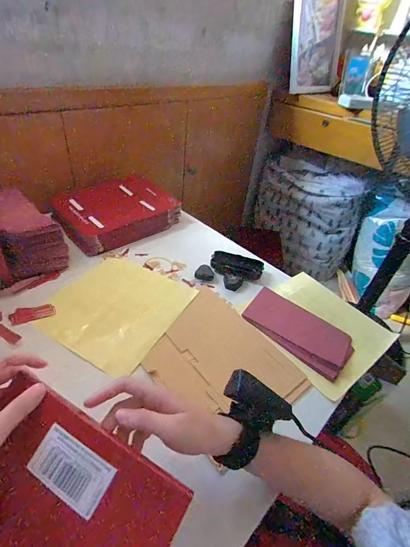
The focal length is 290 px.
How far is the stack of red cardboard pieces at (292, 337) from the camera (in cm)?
51.6
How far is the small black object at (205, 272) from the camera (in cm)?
60.8
